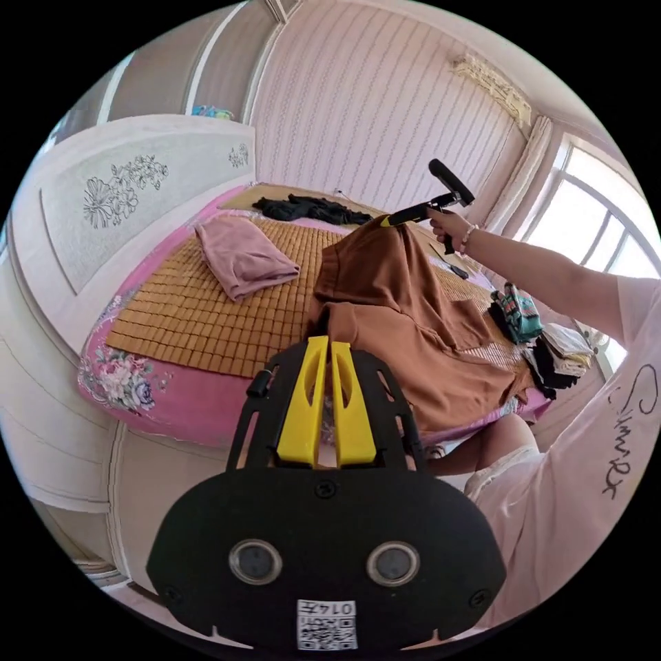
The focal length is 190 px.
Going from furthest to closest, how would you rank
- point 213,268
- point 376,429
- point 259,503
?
1. point 213,268
2. point 376,429
3. point 259,503

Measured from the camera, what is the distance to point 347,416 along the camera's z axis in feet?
0.242

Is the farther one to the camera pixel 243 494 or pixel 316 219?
pixel 316 219

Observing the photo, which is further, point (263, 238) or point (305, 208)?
point (305, 208)

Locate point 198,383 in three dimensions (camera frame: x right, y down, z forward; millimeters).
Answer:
(-257, 88, 313)

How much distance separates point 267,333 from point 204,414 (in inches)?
8.48

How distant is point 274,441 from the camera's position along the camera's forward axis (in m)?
0.063

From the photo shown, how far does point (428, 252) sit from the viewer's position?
1.196 meters

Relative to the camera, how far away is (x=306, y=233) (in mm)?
814

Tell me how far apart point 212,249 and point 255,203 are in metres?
0.672

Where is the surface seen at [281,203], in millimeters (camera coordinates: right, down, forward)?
(-273, -723, 877)

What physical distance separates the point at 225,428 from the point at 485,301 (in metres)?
1.426

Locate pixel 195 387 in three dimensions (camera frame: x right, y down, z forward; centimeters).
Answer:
(-26.3, 9.6, 30.8)

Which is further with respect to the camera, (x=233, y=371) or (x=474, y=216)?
(x=474, y=216)

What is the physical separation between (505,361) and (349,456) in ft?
3.179

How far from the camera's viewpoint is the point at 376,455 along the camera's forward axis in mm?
62

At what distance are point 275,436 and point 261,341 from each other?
0.365 m

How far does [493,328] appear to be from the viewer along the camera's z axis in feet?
2.624

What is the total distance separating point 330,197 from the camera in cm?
144.7

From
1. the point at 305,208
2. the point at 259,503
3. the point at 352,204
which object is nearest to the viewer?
the point at 259,503

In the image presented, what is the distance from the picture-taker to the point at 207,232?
0.490m

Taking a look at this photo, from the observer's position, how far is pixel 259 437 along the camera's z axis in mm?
63

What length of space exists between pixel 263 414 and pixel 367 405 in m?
0.043
